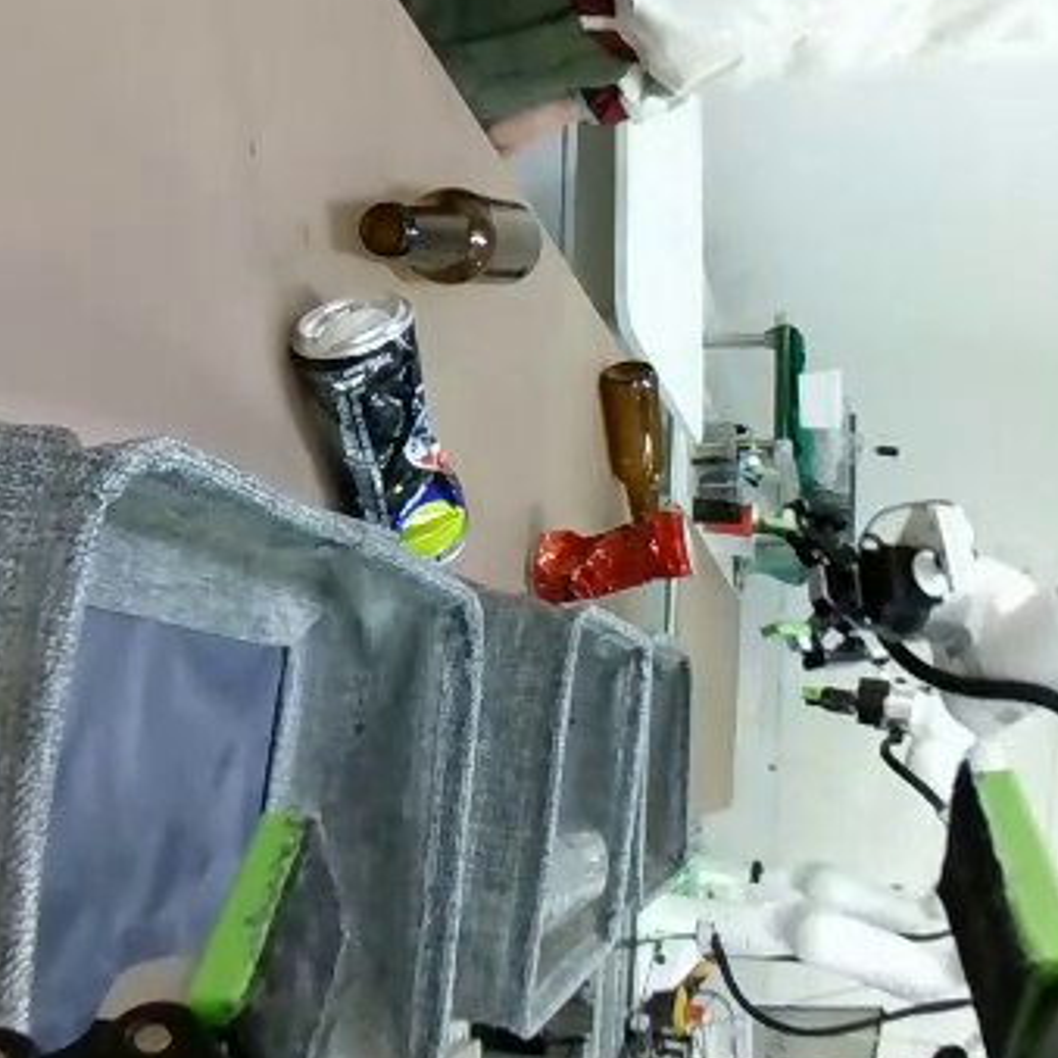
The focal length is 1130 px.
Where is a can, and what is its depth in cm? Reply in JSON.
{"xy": [354, 344], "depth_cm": 47.5}
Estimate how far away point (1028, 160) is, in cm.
255.4
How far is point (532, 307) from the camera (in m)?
0.847
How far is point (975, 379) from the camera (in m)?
3.556
